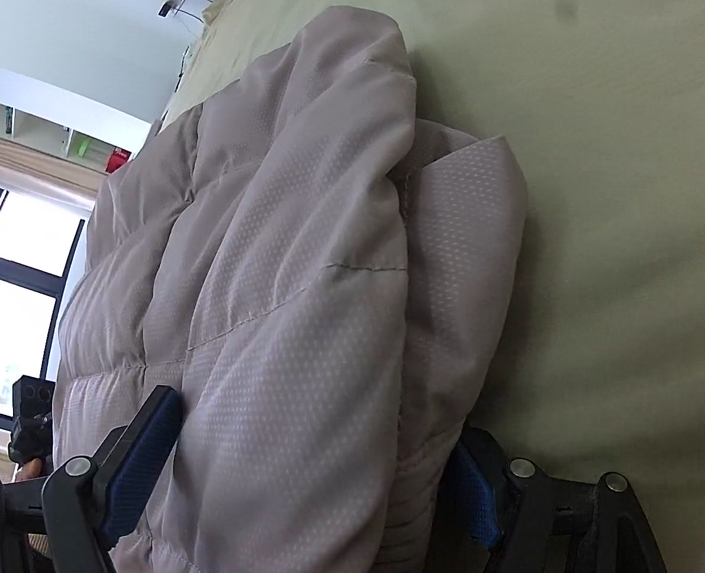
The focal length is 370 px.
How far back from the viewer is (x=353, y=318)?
0.081m

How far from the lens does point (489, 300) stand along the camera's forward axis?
85 millimetres

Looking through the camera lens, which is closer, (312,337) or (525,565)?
(525,565)

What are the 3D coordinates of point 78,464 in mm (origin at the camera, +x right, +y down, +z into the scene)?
(-66, 44, 64)

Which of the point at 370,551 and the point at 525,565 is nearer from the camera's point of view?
the point at 525,565

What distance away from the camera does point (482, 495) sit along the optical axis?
71mm

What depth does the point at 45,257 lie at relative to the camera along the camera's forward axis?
1887 mm

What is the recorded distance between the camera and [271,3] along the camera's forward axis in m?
0.403

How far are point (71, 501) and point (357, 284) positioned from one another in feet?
0.272

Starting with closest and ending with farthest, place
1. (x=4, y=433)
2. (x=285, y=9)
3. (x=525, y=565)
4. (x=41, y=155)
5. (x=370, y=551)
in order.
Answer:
(x=525, y=565), (x=370, y=551), (x=285, y=9), (x=4, y=433), (x=41, y=155)

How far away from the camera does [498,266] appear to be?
8.5 cm

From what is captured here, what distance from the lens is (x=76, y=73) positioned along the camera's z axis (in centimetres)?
126.3

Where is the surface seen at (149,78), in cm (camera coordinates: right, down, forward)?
(-105.0, -115.2, 154.0)

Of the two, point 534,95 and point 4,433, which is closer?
point 534,95

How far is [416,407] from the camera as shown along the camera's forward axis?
0.275ft

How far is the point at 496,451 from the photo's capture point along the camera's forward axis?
0.264ft

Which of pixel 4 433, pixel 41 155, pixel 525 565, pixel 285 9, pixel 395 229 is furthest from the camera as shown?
pixel 41 155

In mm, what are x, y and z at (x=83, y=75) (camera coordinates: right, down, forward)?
(-1336, -1133, 1293)

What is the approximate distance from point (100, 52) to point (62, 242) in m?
1.391

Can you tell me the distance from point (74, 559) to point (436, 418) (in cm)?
8.5

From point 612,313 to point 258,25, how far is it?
52.6cm

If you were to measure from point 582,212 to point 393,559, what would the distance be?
104mm

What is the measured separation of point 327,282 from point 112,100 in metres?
2.061
